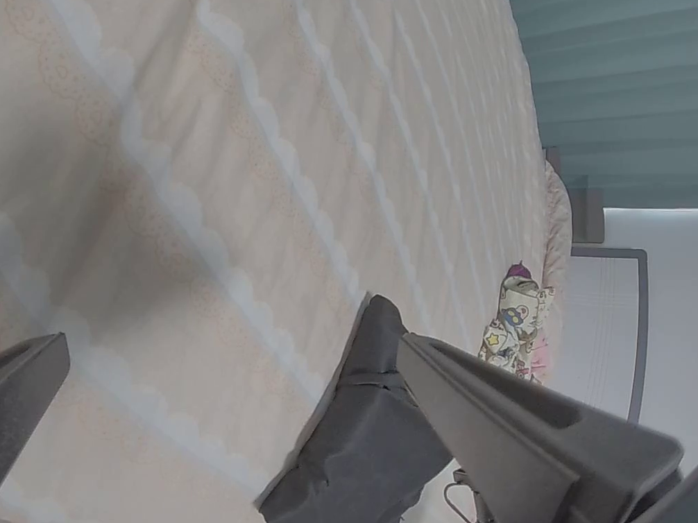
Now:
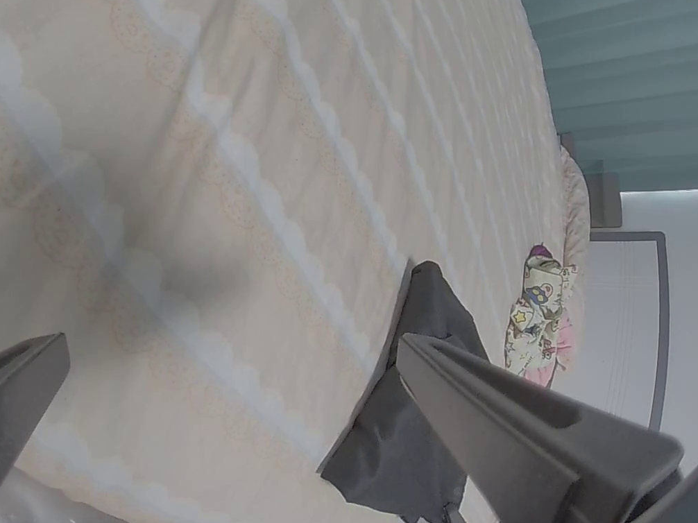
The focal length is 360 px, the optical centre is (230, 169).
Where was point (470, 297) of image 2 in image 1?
[438, 325]
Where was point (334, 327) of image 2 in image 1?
[282, 371]
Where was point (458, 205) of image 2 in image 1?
[430, 235]
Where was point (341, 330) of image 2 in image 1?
[290, 373]
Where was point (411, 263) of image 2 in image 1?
[366, 301]
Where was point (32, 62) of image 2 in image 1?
out of view
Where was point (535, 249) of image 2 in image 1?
[513, 269]
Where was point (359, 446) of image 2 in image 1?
[308, 481]
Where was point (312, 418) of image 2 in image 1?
[257, 458]
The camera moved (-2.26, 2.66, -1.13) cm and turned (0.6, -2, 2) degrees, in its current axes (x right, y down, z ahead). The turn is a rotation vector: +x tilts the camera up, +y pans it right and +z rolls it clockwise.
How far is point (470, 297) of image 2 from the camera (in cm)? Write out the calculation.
Same point in image 1: (438, 325)
Lens distortion: too large to triangulate
Depth ≈ 37.9 cm
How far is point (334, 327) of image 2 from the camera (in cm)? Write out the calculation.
Same point in image 1: (282, 371)
Lens distortion: too large to triangulate
Depth ≈ 22.0 cm
